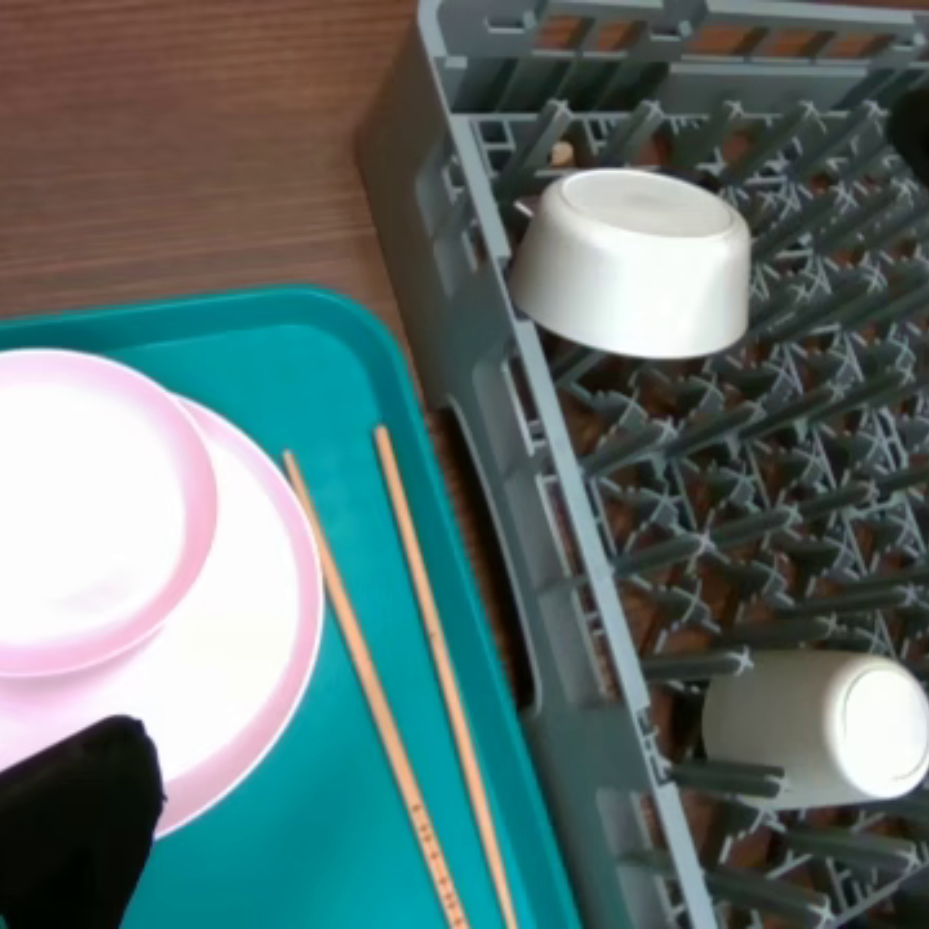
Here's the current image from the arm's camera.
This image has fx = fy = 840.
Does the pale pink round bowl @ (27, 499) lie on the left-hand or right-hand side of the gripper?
Left.
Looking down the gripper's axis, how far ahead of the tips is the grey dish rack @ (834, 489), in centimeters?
36.5 centimeters.
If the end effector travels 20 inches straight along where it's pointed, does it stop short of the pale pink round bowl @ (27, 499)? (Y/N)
N.
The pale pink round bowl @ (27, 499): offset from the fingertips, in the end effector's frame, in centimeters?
Left by 21.5 centimeters / down by 8.8 centimeters / forward by 22.5 centimeters.
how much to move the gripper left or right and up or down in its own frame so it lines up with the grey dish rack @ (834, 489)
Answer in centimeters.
Right by 16.1 centimeters / down by 15.5 centimeters.
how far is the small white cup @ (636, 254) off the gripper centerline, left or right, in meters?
Right by 0.034 meters.
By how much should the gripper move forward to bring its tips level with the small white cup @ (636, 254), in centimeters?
30.8 centimeters.
